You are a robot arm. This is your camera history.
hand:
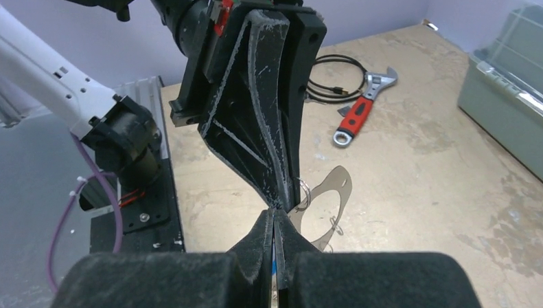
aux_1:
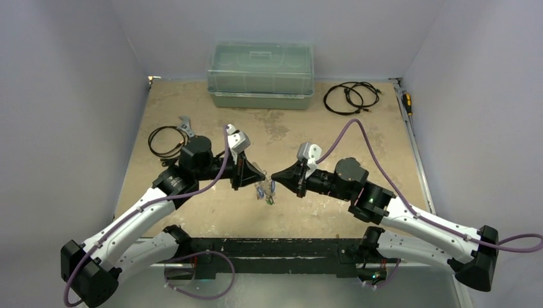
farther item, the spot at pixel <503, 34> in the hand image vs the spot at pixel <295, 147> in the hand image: The spot at pixel <503, 34> in the hand image
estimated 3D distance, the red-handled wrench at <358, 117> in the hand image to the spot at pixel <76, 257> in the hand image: 51 centimeters
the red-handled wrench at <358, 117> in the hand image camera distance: 55 centimeters
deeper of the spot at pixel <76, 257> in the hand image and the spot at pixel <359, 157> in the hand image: The spot at pixel <359, 157> in the hand image
